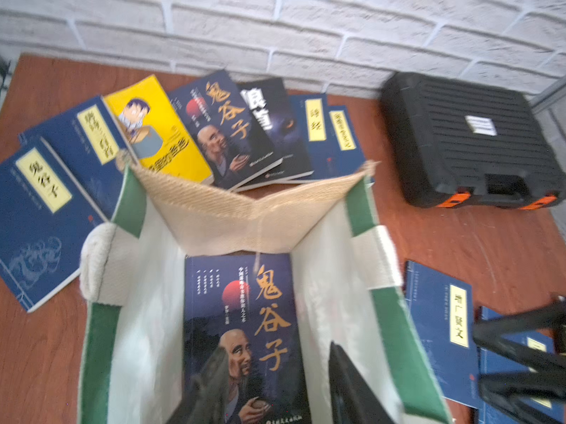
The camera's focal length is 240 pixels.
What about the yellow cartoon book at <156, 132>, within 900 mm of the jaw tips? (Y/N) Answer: Y
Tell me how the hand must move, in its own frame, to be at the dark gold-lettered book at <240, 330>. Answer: 53 mm to the left, 175 mm down, 150 mm forward
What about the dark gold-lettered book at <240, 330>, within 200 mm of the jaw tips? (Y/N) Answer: N
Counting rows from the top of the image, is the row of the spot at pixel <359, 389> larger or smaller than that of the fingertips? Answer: larger
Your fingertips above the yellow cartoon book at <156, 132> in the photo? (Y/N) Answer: N
